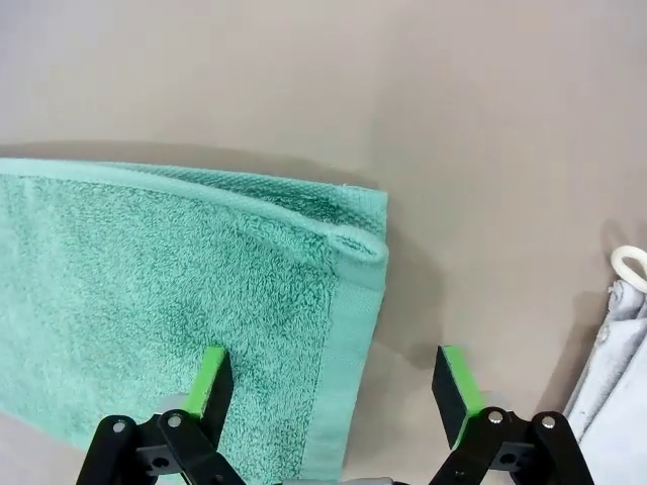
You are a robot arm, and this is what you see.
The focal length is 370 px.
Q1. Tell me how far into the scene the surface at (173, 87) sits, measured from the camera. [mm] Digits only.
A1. 117

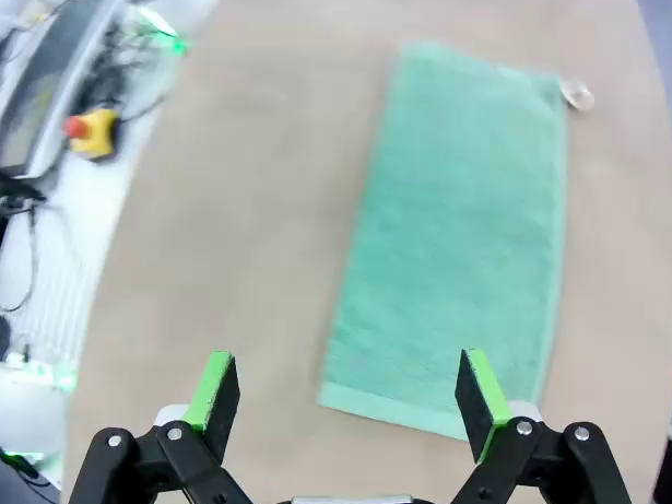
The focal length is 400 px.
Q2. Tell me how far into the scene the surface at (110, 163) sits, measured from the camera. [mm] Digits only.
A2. 631

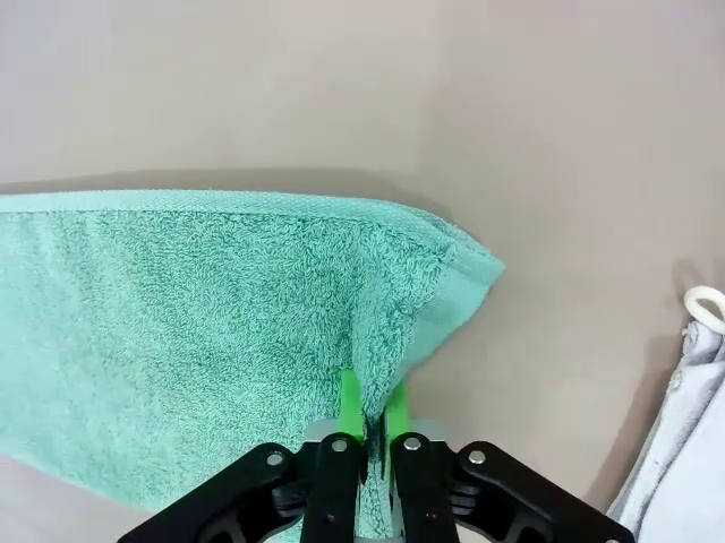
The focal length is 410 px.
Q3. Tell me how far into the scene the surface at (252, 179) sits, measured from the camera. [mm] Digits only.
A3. 132

